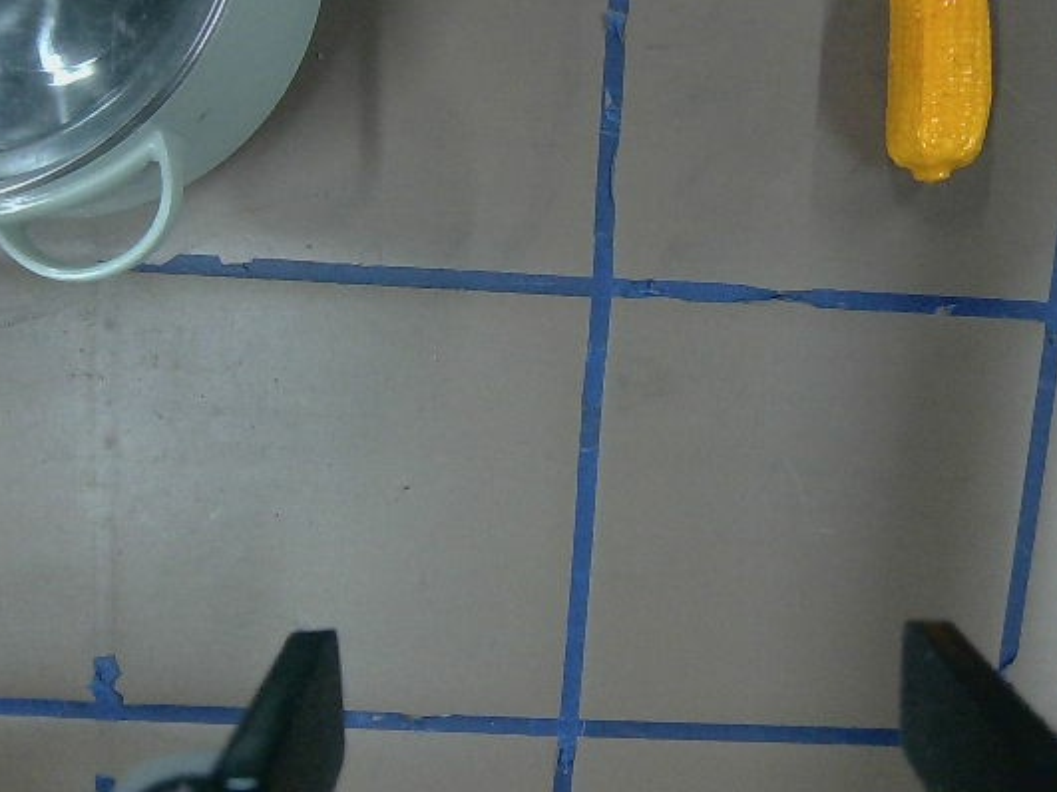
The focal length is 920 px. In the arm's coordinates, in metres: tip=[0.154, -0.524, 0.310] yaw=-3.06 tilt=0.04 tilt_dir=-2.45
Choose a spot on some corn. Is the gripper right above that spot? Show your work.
Corn: pixel (940, 26)
Going straight down, the gripper lands at: (552, 387)
Error right in the picture ≈ 0.175 m
Error up in the picture ≈ 0.166 m
Picture right, in the arm's axes = (cos(yaw), sin(yaw)) = (cos(-3.06), sin(-3.06)) = (-0.997, -0.082)
Picture up, in the arm's axes = (-sin(yaw), cos(yaw)) = (0.082, -0.997)
Move = error right × picture right + error up × picture up = 0.175 × (-0.997, -0.082) + 0.166 × (0.082, -0.997) = (-0.161, -0.180) m
Target = tip + move = (0.154, -0.524) + (-0.161, -0.180) = (-0.007, -0.704) m
Distance to move = √((-0.161)² + (-0.180)²) = 0.241 m
Lined up (within 0.02 m)? 0.241 ≥ 0.02, so no
